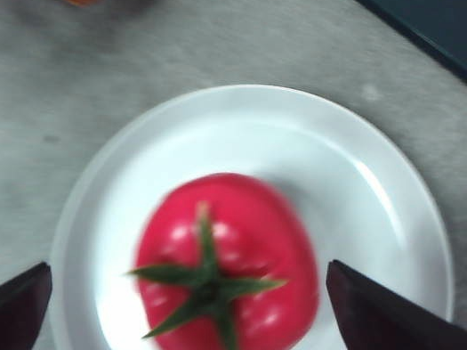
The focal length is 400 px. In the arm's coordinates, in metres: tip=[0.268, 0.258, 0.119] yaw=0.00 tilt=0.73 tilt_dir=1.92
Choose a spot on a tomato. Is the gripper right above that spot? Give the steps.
Tomato: pixel (227, 270)
Spot straight below the gripper: (211, 279)
Gap right in the image ≈ 0.006 m
Gap up in the image ≈ 0.004 m
Image right, in the arm's axes = (cos(yaw), sin(yaw)) = (cos(0.00), sin(0.00)) = (1.000, 0.000)
Image up, in the arm's axes = (-sin(yaw), cos(yaw)) = (0.000, 1.000)
Move = gap right * image right + gap up * image up = 0.006 * (1.000, 0.000) + 0.004 * (0.000, 1.000) = (0.006, 0.004) m
New position = tip + move = (0.268, 0.258) + (0.006, 0.004) = (0.274, 0.262) m
Distance to move = sqrt(0.006^2 + 0.004^2) = 0.007 m
Lined up (within 0.02 m)? 0.007 < 0.02, so yes
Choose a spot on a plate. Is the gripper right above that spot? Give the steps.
Plate: pixel (365, 206)
Spot straight below the gripper: (211, 279)
Gap right in the image ≈ 0.063 m
Gap up in the image ≈ 0.038 m
Image right, in the arm's axes = (cos(yaw), sin(yaw)) = (cos(0.00), sin(0.00)) = (1.000, 0.000)
Image up, in the arm's axes = (-sin(yaw), cos(yaw)) = (0.000, 1.000)
Move = gap right * image right + gap up * image up = 0.063 * (1.000, 0.000) + 0.038 * (0.000, 1.000) = (0.063, 0.038) m
New position = tip + move = (0.268, 0.258) + (0.063, 0.038) = (0.331, 0.296) m
Distance to move = sqrt(0.063^2 + 0.038^2) = 0.074 m
Lined up (within 0.02 m)? 0.074 >= 0.02, so no
